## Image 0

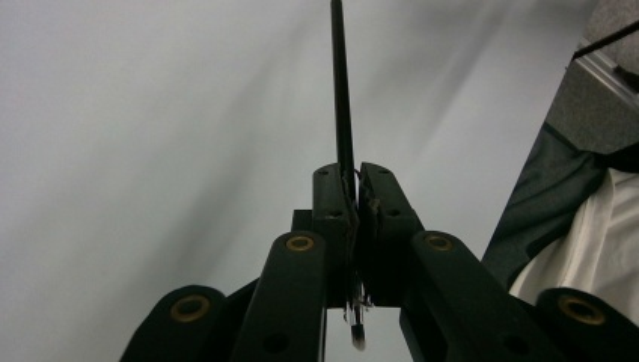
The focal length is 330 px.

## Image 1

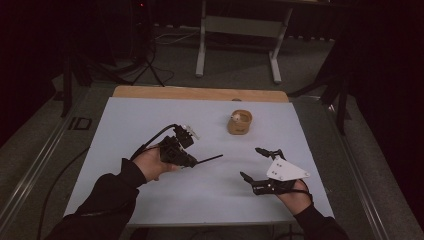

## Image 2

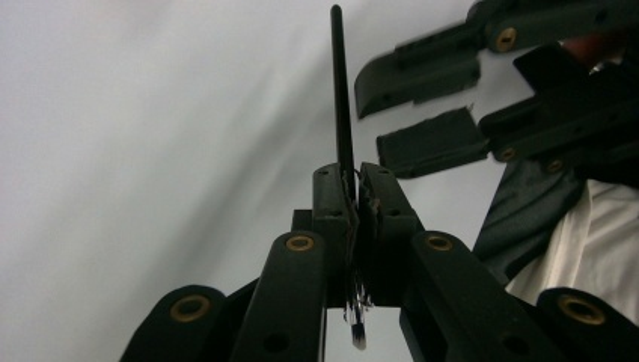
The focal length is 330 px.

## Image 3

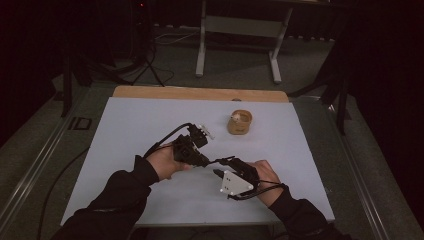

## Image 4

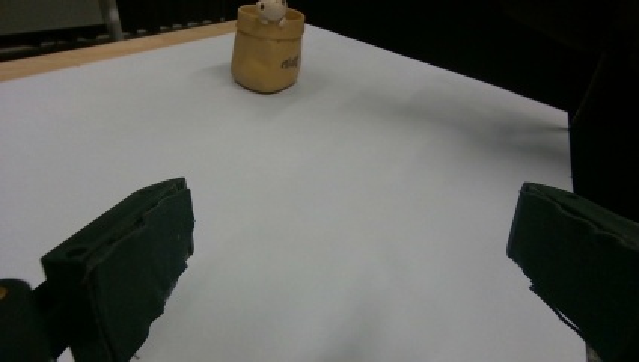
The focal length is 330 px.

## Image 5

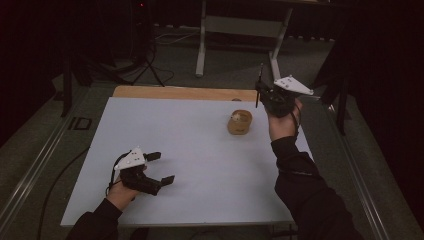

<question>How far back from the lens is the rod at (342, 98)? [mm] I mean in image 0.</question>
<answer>Roughly 113 millimetres from the viewpoint.</answer>
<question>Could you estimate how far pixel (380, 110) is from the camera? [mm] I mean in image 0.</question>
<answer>It's roughly 248 millimetres from the lens.</answer>
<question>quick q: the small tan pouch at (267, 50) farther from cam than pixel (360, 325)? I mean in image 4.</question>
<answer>yes</answer>
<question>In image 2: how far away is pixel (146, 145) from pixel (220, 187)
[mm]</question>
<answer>Best guess: 58 millimetres.</answer>
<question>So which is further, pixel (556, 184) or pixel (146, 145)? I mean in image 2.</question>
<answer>Pixel (556, 184), it's more distant.</answer>
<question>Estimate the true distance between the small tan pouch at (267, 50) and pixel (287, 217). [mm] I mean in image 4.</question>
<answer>202 millimetres or so.</answer>
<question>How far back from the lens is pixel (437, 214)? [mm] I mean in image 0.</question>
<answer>Looks like 243 millimetres.</answer>
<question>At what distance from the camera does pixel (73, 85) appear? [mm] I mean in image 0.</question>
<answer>It's 213 millimetres away.</answer>
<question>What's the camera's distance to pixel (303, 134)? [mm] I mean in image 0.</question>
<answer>It's roughly 235 millimetres from the lens.</answer>
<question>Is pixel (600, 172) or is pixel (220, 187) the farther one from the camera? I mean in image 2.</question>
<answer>Pixel (600, 172), I'd say.</answer>
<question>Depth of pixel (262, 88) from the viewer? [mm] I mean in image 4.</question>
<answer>Maybe 365 millimetres.</answer>
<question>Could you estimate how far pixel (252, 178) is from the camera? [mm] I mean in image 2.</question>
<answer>It's about 233 millimetres away.</answer>
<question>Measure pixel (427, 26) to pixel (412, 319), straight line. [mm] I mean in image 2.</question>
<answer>The distance is about 271 millimetres.</answer>
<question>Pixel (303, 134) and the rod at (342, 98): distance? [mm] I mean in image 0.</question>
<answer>About 123 millimetres, straight-line.</answer>
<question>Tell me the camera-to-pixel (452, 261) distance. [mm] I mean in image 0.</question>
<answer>Roughly 65 millimetres.</answer>
